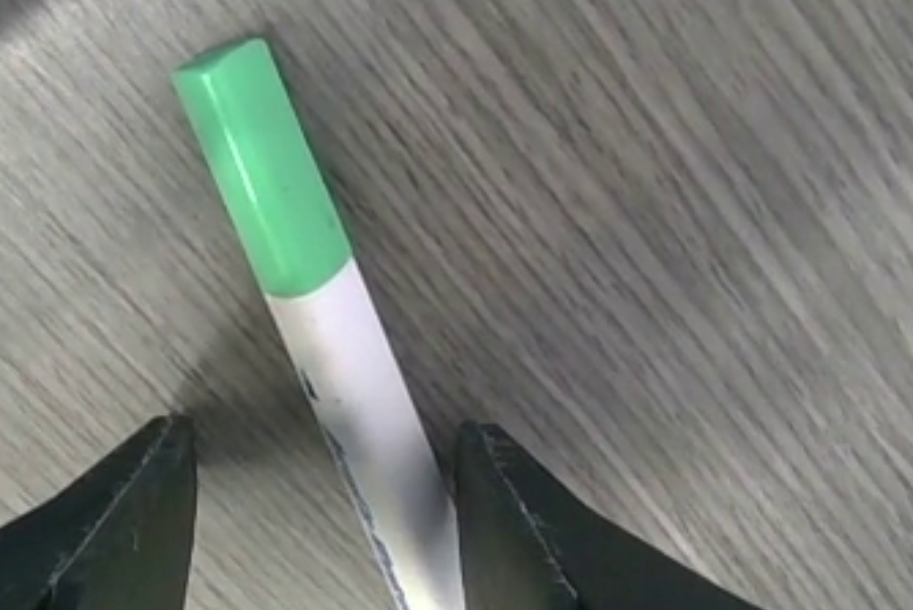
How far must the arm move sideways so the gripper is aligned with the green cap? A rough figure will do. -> 1cm to the left
